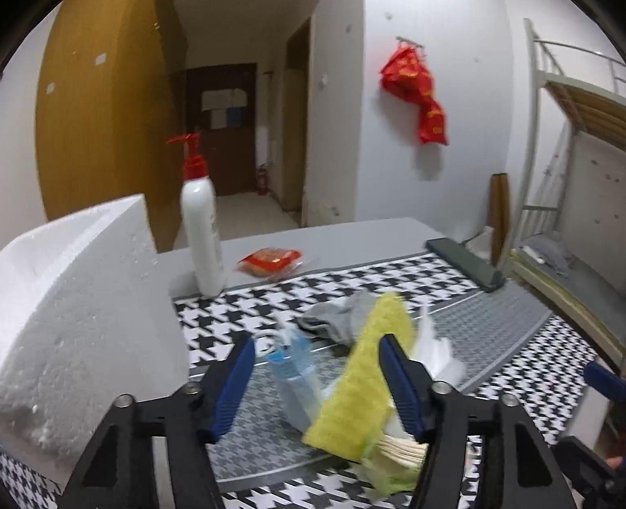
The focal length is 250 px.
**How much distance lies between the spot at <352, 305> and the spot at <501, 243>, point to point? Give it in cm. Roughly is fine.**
221 centimeters

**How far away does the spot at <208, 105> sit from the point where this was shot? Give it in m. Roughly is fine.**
2.87 meters

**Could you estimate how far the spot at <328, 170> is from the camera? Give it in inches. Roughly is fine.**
64 inches

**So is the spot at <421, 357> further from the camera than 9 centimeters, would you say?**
Yep

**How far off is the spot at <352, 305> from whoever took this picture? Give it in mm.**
270 millimeters

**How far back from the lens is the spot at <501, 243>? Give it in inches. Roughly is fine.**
69 inches

